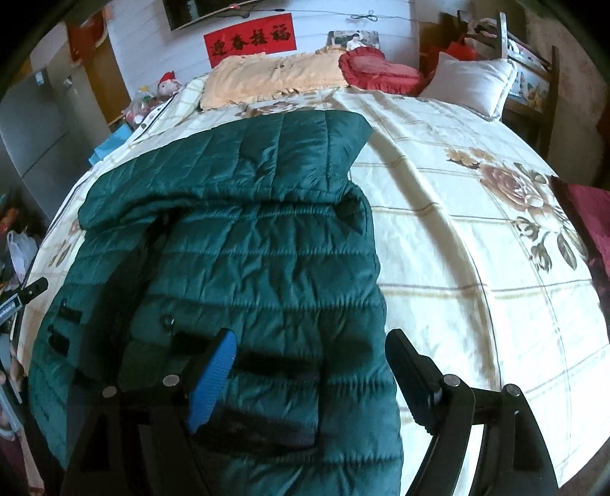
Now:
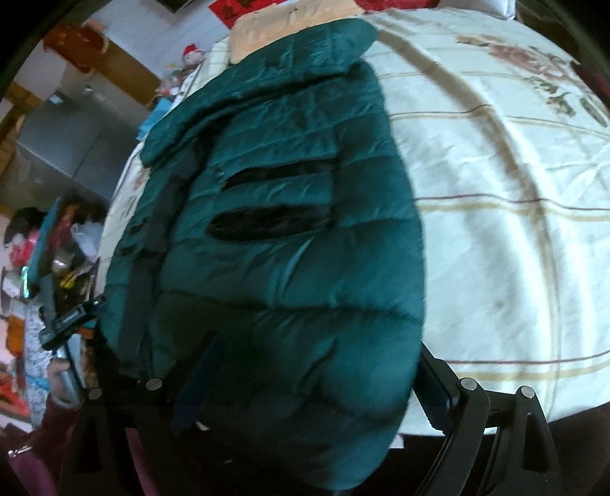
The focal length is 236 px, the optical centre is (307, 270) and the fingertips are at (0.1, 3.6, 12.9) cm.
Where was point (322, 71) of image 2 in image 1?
[309, 197]
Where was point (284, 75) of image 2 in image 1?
[263, 187]
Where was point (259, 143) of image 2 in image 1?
[223, 296]
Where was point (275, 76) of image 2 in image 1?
[251, 184]
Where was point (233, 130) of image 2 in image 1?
[188, 243]
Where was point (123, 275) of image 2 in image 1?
[58, 388]
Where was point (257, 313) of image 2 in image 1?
out of view
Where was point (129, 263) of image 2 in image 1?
[63, 379]
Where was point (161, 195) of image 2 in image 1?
[99, 299]
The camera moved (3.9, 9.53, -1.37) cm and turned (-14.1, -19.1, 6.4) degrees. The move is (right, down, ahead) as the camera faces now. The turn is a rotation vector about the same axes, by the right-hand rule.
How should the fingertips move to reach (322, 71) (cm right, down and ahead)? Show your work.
Match in image 1: (309, 197)
Lens distortion: too large to triangulate
Depth ~ 18.3 cm
Right of the camera ~ 1.6 cm
Down from the camera ~ -21.1 cm
Offset = (right, down, depth) - fingertips = (1.6, -21.1, 18.3) - (0.1, 3.6, 12.9) = (1.5, -24.7, 5.4) cm
Between the fingers? no
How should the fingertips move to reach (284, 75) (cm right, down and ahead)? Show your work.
Match in image 1: (263, 187)
Lens distortion: too large to triangulate
Depth ~ 19.4 cm
Right of the camera ~ -2.5 cm
Down from the camera ~ -21.7 cm
Offset = (right, down, depth) - fingertips = (-2.5, -21.7, 19.4) - (0.1, 3.6, 12.9) = (-2.6, -25.3, 6.5) cm
Between the fingers? no
